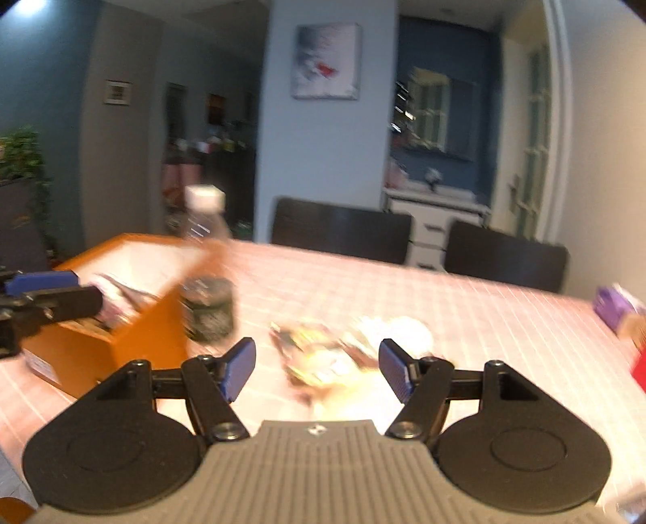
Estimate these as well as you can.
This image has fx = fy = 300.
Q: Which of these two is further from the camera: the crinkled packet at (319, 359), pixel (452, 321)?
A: Pixel (452, 321)
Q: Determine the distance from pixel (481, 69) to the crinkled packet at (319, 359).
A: 9 feet
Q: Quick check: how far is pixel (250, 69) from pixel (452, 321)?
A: 15 feet
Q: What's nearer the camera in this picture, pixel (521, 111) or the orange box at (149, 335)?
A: The orange box at (149, 335)
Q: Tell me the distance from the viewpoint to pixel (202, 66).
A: 9 feet
